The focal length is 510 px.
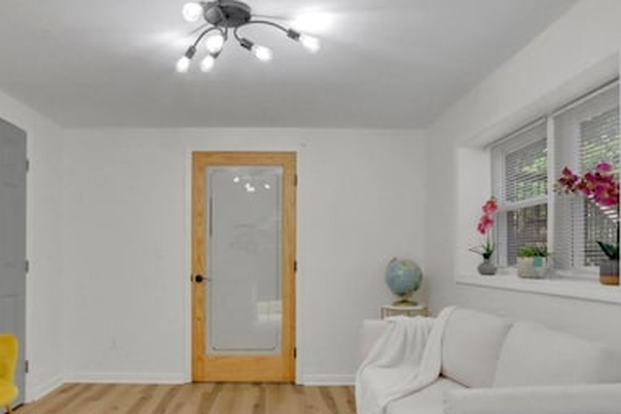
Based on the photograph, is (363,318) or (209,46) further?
(363,318)

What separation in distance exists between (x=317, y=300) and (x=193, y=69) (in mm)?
2324

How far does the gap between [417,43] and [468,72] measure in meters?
0.63

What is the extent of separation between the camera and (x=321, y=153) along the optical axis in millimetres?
4722

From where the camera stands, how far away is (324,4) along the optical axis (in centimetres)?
243

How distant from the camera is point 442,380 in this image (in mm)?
2964

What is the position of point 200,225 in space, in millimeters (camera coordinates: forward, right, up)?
(4580, -1005, -167)

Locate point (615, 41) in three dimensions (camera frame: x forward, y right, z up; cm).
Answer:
(223, 123, 66)

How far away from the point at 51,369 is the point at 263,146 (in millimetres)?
2673

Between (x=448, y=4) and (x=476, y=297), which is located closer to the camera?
(x=448, y=4)

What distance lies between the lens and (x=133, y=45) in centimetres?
282

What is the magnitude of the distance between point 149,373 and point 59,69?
8.78ft

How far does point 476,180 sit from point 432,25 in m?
1.61

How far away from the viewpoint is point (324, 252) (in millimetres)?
4641

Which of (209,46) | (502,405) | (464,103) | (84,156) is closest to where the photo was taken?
(502,405)

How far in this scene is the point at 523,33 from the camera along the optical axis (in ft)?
9.19

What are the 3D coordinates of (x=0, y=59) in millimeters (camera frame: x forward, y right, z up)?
(2972, -1837, 868)

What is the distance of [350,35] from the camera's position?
2775 mm

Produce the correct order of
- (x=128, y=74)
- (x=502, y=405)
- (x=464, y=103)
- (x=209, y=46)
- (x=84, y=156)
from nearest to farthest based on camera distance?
(x=502, y=405) < (x=209, y=46) < (x=128, y=74) < (x=464, y=103) < (x=84, y=156)

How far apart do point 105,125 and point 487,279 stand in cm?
338

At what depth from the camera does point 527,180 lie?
11.6 ft

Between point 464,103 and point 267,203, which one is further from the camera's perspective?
point 267,203

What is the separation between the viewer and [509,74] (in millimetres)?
3187
